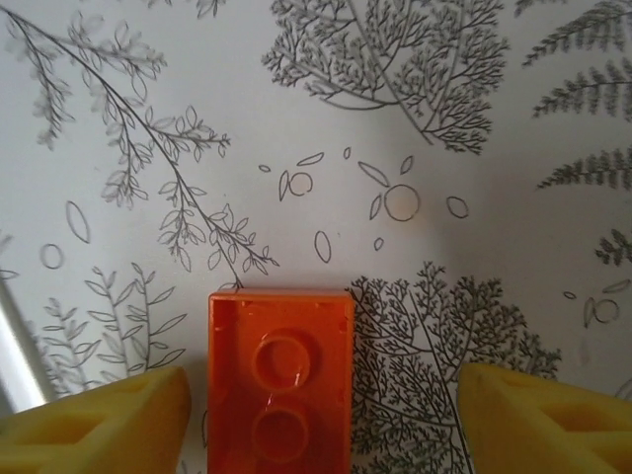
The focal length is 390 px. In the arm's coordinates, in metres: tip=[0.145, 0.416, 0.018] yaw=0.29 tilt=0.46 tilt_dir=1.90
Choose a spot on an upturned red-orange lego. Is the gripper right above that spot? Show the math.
Upturned red-orange lego: at (281, 379)
Going straight down, the gripper lands at: (323, 383)
Offset right in the picture ~ -0.010 m
Offset up in the picture ~ 0.003 m
Picture right, in the arm's axes = (cos(yaw), sin(yaw)) = (cos(0.29), sin(0.29)) = (0.958, 0.286)
Picture up, in the arm's axes = (-sin(yaw), cos(yaw)) = (-0.286, 0.958)
Move = offset right * picture right + offset up * picture up = -0.010 * (0.958, 0.286) + 0.003 * (-0.286, 0.958) = (-0.010, 0.000) m
Goal = tip + move = (0.145, 0.416) + (-0.010, 0.000) = (0.135, 0.416) m
Distance to move = sqrt((-0.010)**2 + 0.000**2) = 0.010 m
Lined up (within 0.02 m)? 0.010 < 0.02, so yes
